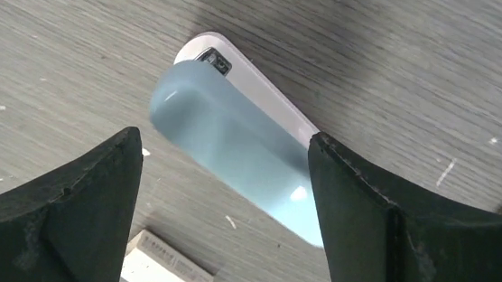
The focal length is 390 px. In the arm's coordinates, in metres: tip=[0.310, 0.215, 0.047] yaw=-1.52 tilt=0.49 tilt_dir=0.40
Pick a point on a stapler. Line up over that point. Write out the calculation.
Stapler: at (237, 131)
Going straight down, the gripper lands at: (224, 138)
Error right in the image ≈ 0.006 m
Error up in the image ≈ 0.009 m
Image right, in the arm's axes = (cos(yaw), sin(yaw)) = (cos(-1.52), sin(-1.52)) = (0.051, -0.999)
Image up, in the arm's axes = (-sin(yaw), cos(yaw)) = (0.999, 0.051)
Move = error right × image right + error up × image up = 0.006 × (0.051, -0.999) + 0.009 × (0.999, 0.051) = (0.009, -0.006) m
Goal = tip + move = (0.310, 0.215) + (0.009, -0.006) = (0.319, 0.209) m
Length of the move = √(0.009² + (-0.006)²) = 0.011 m
Lined up before the move (within 0.02 m)? 0.011 < 0.02, so yes
